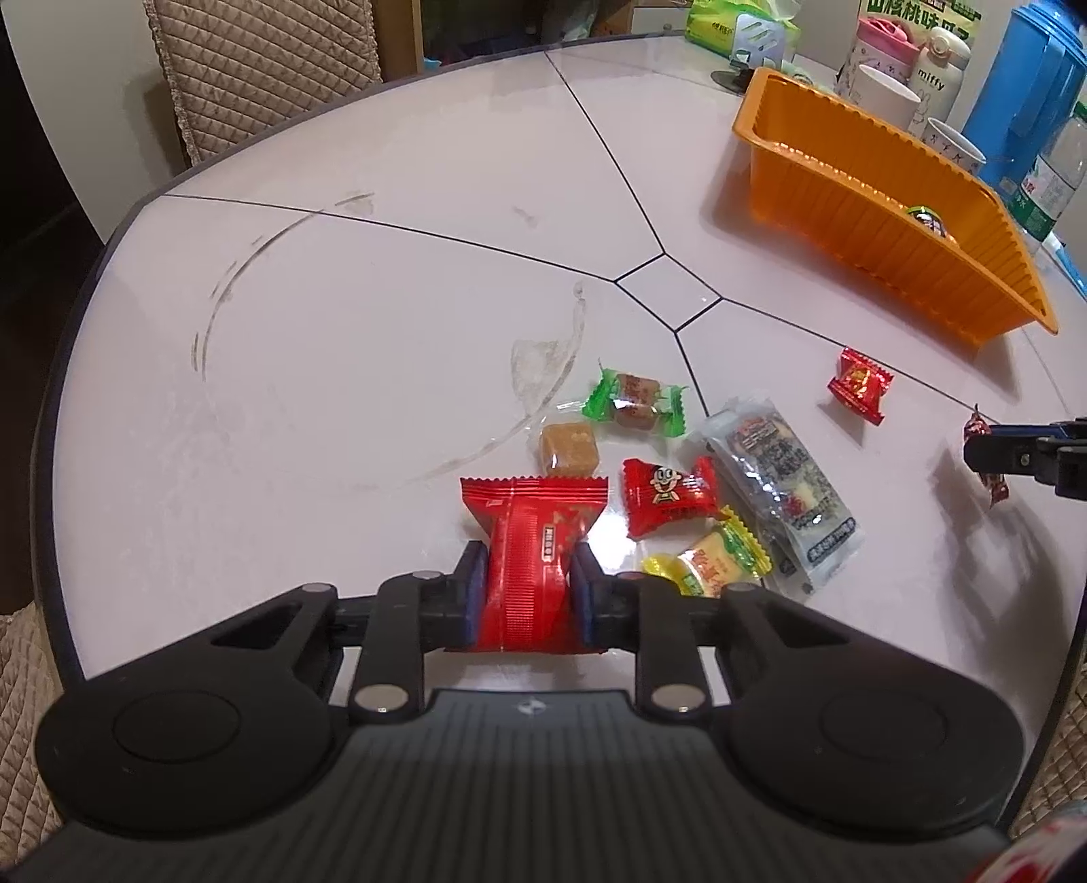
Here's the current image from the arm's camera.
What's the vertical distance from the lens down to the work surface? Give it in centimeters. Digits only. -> 19.3
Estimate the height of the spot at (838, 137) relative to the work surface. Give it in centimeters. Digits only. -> 3.4
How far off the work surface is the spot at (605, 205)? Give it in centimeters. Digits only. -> 0.0
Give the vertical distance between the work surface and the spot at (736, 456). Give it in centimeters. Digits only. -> 2.5
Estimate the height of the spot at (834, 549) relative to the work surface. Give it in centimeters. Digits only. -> 2.2
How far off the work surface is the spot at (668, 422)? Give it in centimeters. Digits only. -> 1.5
